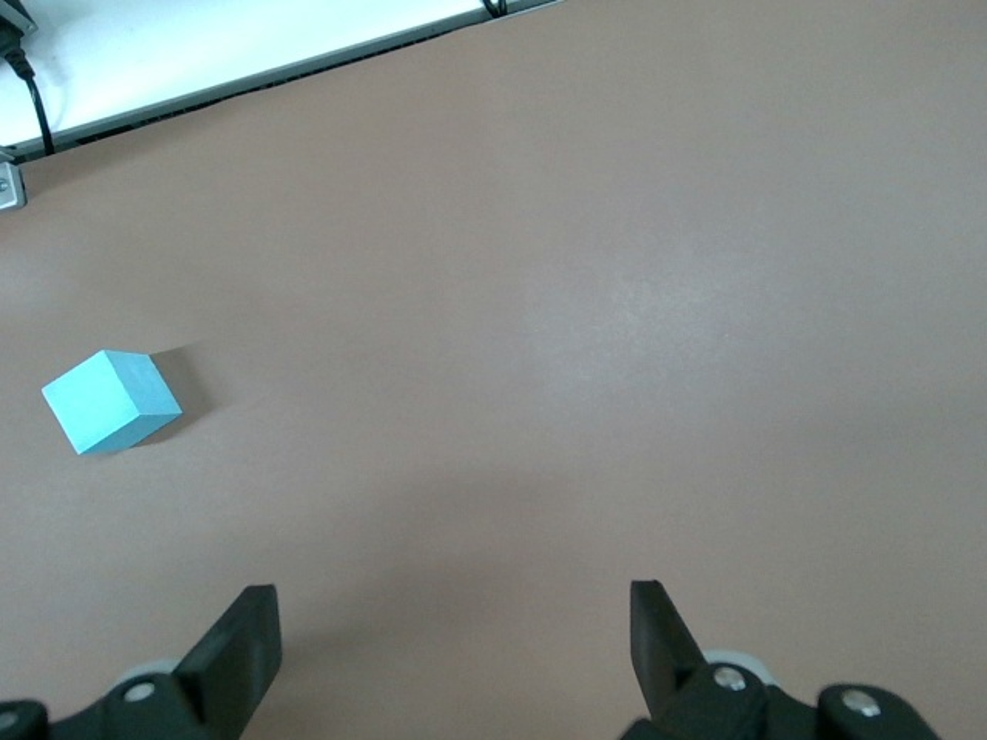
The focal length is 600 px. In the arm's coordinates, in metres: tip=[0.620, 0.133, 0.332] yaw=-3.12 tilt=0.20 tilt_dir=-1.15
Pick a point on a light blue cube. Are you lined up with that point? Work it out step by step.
Light blue cube: at (111, 401)
Where the gripper would land: (513, 471)
Offset right in the picture ≈ -0.300 m
Offset up in the picture ≈ 0.061 m
Picture right, in the arm's axes = (cos(yaw), sin(yaw)) = (cos(-3.12), sin(-3.12)) = (-1.000, -0.022)
Picture up, in the arm's axes = (-sin(yaw), cos(yaw)) = (0.022, -1.000)
Move = offset right × picture right + offset up × picture up = -0.300 × (-1.000, -0.022) + 0.061 × (0.022, -1.000) = (0.301, -0.054) m
New position = tip + move = (0.620, 0.133) + (0.301, -0.054) = (0.921, 0.079) m
Distance to move = √(0.301² + (-0.054)²) = 0.306 m
Lined up (within 0.02 m)? 0.306 ≥ 0.02, so no
